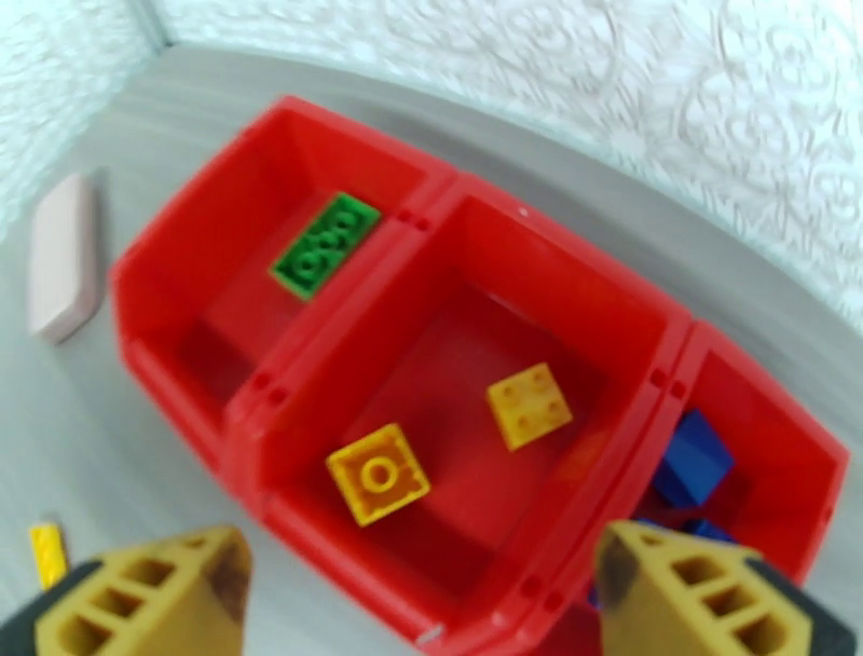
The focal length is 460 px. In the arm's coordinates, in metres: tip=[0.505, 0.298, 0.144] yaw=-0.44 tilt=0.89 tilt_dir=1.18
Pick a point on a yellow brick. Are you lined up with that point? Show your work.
Yellow brick: at (529, 404)
Going straight down, the gripper lands at: (451, 533)
Offset right in the picture ≈ 0.038 m
Offset up in the picture ≈ 0.060 m
Picture right, in the arm's axes = (cos(yaw), sin(yaw)) = (cos(-0.44), sin(-0.44)) = (0.905, -0.426)
Picture up, in the arm's axes = (-sin(yaw), cos(yaw)) = (0.426, 0.905)
Move = offset right × picture right + offset up × picture up = 0.038 × (0.905, -0.426) + 0.060 × (0.426, 0.905) = (0.060, 0.038) m
Goal = tip + move = (0.505, 0.298) + (0.060, 0.038) = (0.565, 0.336) m
Distance to move = √(0.060² + 0.038²) = 0.071 m
Lined up (within 0.02 m)? 0.071 ≥ 0.02, so no
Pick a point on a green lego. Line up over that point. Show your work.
Green lego: at (337, 231)
Going straight down, the gripper lands at: (451, 533)
Offset right in the picture ≈ -0.060 m
Offset up in the picture ≈ 0.160 m
Picture right, in the arm's axes = (cos(yaw), sin(yaw)) = (cos(-0.44), sin(-0.44)) = (0.905, -0.426)
Picture up, in the arm's axes = (-sin(yaw), cos(yaw)) = (0.426, 0.905)
Move = offset right × picture right + offset up × picture up = -0.060 × (0.905, -0.426) + 0.160 × (0.426, 0.905) = (0.014, 0.170) m
Goal = tip + move = (0.505, 0.298) + (0.014, 0.170) = (0.519, 0.468) m
Distance to move = √(0.014² + 0.170²) = 0.171 m
Lined up to begin with (within 0.02 m)? 0.171 ≥ 0.02, so no
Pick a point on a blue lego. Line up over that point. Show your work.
Blue lego: at (696, 463)
Going straight down, the gripper lands at: (451, 533)
Offset right in the picture ≈ 0.119 m
Offset up in the picture ≈ 0.021 m
Picture right, in the arm's axes = (cos(yaw), sin(yaw)) = (cos(-0.44), sin(-0.44)) = (0.905, -0.426)
Picture up, in the arm's axes = (-sin(yaw), cos(yaw)) = (0.426, 0.905)
Move = offset right × picture right + offset up × picture up = 0.119 × (0.905, -0.426) + 0.021 × (0.426, 0.905) = (0.117, -0.032) m
Goal = tip + move = (0.505, 0.298) + (0.117, -0.032) = (0.622, 0.266) m
Distance to move = √(0.117² + (-0.032)²) = 0.121 m
Lined up to begin with (within 0.02 m)? 0.121 ≥ 0.02, so no
